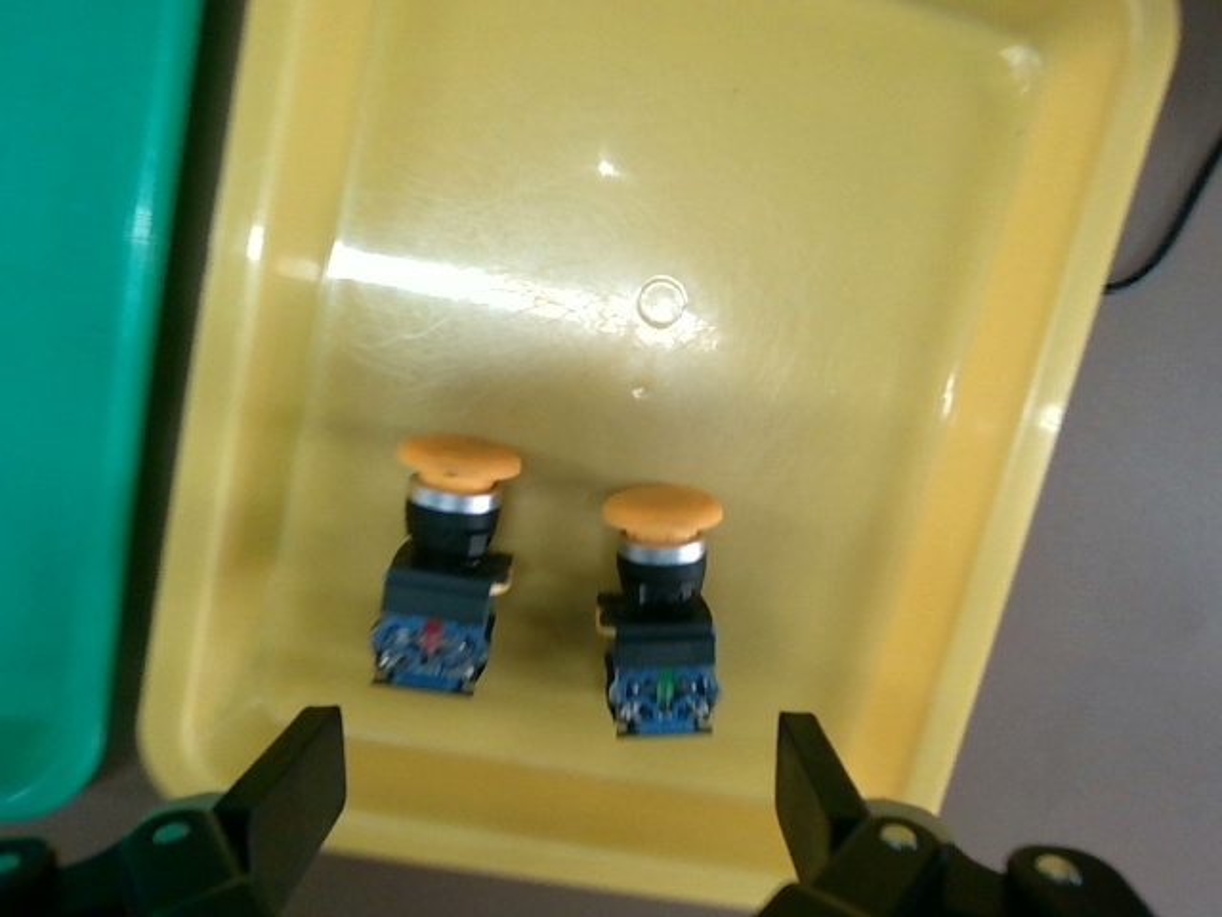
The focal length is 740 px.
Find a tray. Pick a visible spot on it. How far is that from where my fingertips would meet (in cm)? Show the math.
Where the fingertips would meet: at (567, 730), depth: about 16.4 cm
Tray: at (860, 201), depth: about 24.9 cm
Forward = object depth - fingertip depth = 24.9 - 16.4 = 8.5 cm
Right of the fingertips: about 9.4 cm
Down from the fingertips: about -14.8 cm
Distance = sqrt(forward^2 + right^2 + down^2) = sqrt(8.5^2 + 9.4^2 + (-14.8)^2) = 19.5 cm
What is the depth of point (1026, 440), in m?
0.242
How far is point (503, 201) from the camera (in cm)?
23.9
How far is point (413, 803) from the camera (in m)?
0.250
